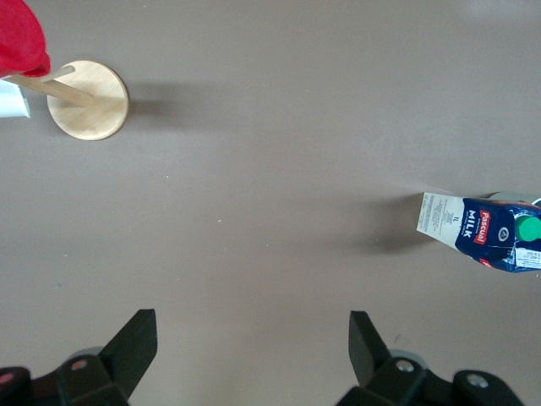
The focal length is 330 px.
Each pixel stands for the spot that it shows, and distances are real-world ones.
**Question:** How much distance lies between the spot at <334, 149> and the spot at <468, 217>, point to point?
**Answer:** 230 millimetres.

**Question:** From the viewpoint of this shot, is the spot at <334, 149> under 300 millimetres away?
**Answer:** No.

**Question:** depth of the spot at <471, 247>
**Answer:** 448 millimetres.

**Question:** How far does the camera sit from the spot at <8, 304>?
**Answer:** 571 millimetres.

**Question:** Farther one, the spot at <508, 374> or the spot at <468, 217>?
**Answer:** The spot at <508, 374>.

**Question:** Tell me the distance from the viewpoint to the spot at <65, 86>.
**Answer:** 447 millimetres.

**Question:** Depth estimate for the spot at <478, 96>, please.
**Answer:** 561 millimetres.

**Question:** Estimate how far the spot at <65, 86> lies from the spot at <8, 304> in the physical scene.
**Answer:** 402 millimetres.

